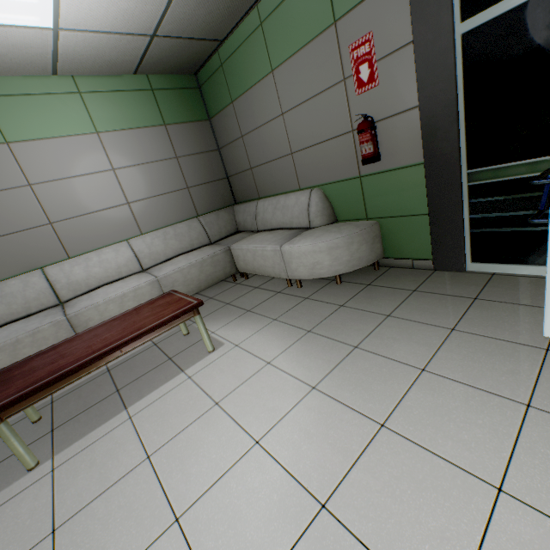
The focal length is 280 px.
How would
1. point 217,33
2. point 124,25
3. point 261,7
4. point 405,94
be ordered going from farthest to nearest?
point 217,33, point 261,7, point 124,25, point 405,94

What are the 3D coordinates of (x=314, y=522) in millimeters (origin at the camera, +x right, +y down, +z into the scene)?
(164, 1042, 1156)

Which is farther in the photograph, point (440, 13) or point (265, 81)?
point (265, 81)

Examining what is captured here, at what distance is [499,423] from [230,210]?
463 centimetres

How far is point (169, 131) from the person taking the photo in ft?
14.6

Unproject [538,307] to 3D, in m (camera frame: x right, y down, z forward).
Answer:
(1.91, 0.23, 2.00)

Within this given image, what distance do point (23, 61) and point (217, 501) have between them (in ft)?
15.2

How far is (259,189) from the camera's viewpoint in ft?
15.2

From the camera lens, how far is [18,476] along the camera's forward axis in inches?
72.6

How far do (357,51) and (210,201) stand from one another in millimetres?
3157

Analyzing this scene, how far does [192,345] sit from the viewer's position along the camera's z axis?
2889 millimetres

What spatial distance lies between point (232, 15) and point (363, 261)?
11.0ft

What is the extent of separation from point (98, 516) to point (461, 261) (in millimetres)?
3380

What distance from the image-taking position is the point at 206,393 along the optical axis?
2.11m

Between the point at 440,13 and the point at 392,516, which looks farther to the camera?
the point at 440,13

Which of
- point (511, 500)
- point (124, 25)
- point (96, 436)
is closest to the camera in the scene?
point (511, 500)

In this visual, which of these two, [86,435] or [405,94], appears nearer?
[86,435]

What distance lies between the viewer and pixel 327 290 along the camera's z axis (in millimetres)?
3215

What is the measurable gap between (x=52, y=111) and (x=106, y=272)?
2.16m

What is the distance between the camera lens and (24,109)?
337cm

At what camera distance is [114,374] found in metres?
2.76

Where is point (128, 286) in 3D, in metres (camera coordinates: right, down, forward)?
(-1.87, 0.15, 3.51)

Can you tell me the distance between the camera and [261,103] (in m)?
3.85
